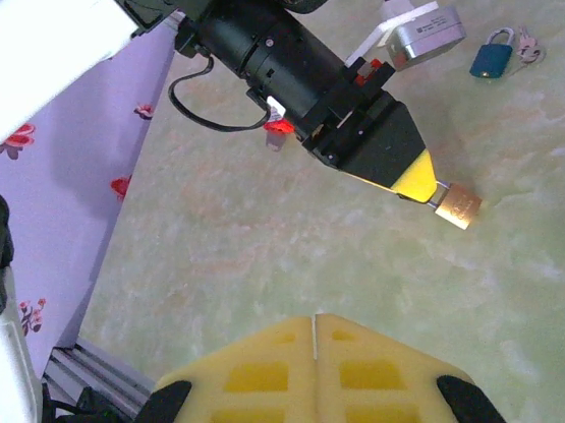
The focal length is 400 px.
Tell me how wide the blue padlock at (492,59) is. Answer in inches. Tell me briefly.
Probably around 1 inch.
